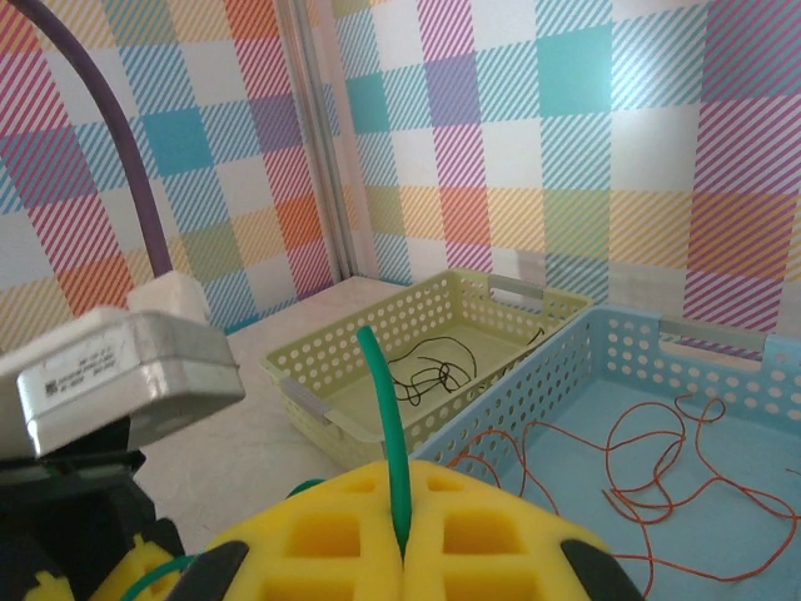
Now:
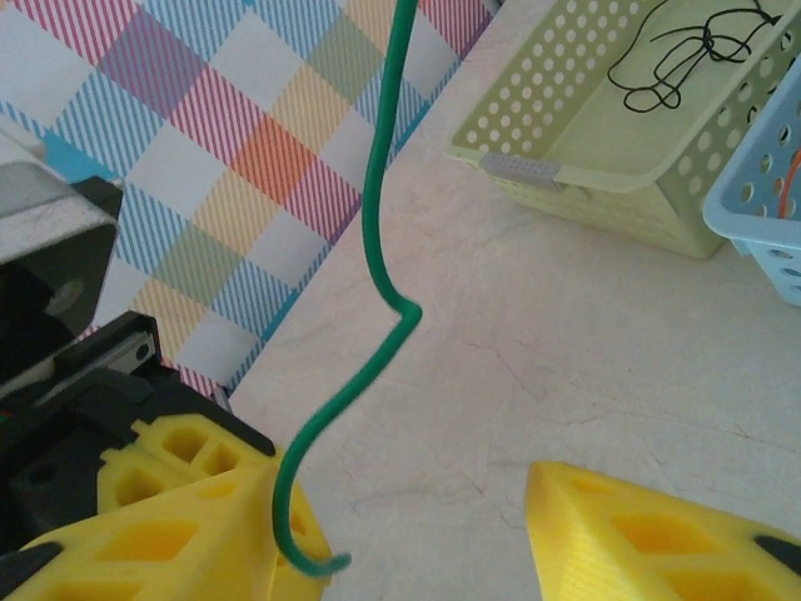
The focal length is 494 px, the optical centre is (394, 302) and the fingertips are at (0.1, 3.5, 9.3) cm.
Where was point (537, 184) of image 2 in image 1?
[312, 414]
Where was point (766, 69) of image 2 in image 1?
[457, 404]
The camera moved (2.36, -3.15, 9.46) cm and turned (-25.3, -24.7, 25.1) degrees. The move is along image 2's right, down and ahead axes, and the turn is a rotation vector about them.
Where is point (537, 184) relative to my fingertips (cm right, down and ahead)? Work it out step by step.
Match in image 1: (312, 414)
Lens distortion: small, but the parallax is too slight for a reliable depth
Depth by eye ≈ 30.6 cm
Right of the camera = (x − centre x) × depth / focal length = (537 − 394) × 30.6 / 494 = 8.9 cm
Down from the camera = (y − centre y) × depth / focal length = (184 − 302) × 30.6 / 494 = -7.3 cm
From the fingertips = (right, down, depth) − fingertips = (8.9, -7.3, 30.6) − (0.1, 3.5, 9.3) = (8.8, -10.8, 21.3) cm
Between the fingers? no
